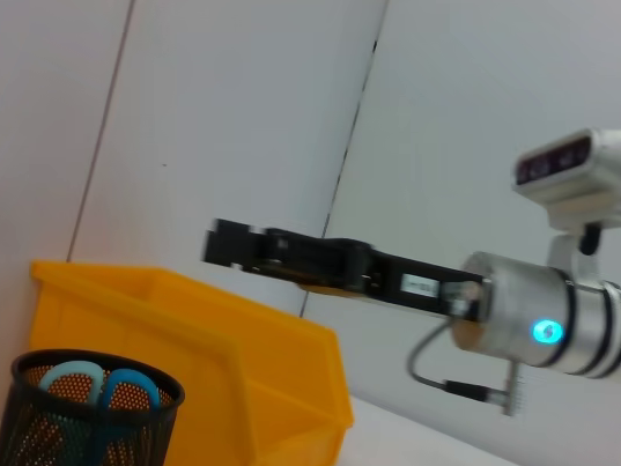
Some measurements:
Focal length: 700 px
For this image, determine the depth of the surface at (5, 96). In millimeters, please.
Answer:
It's roughly 457 millimeters from the lens.
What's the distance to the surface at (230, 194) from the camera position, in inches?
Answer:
About 27.6 inches.
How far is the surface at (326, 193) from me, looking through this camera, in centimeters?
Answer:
I'd estimate 88.1 centimeters.
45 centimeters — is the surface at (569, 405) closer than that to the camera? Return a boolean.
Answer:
false
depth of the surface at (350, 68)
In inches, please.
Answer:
Somewhere near 33.2 inches.
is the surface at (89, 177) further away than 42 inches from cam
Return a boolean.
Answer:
false
